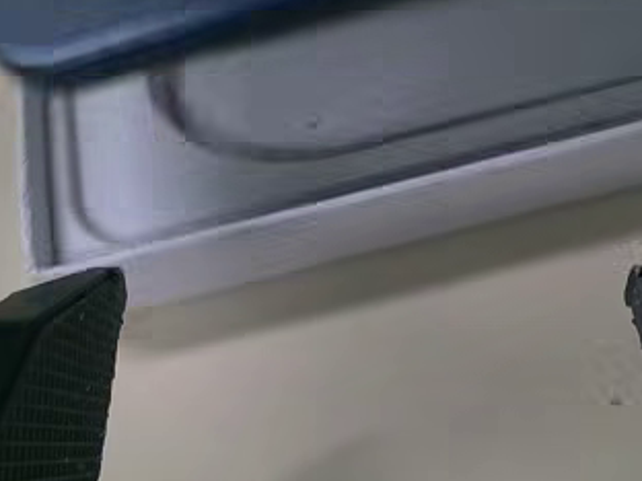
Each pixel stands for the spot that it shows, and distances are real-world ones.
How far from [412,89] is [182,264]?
0.055m

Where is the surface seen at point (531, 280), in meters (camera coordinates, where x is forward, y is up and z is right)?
(0.143, -0.007, 0.037)

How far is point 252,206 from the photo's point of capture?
0.154 metres

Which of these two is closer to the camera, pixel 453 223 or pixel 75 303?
pixel 75 303

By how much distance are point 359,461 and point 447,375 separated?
0.021m

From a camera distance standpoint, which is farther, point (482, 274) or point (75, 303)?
point (482, 274)

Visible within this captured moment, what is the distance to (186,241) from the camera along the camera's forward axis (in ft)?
0.462

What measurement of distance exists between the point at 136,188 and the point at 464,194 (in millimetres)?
64

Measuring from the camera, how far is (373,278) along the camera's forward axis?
149mm

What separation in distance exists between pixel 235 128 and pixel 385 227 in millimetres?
39

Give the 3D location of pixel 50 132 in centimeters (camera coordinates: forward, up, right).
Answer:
(16.7, 2.2, -5.6)

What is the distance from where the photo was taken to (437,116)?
0.501ft

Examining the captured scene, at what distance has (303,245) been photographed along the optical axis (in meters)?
0.144

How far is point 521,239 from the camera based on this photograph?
0.146m

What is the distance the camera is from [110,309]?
0.095 meters

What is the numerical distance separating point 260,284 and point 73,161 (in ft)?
0.155

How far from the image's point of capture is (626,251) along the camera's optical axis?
0.142m

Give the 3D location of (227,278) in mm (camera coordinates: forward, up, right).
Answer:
(147, -7, -17)

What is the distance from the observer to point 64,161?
0.164m

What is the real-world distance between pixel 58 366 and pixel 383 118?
92 mm
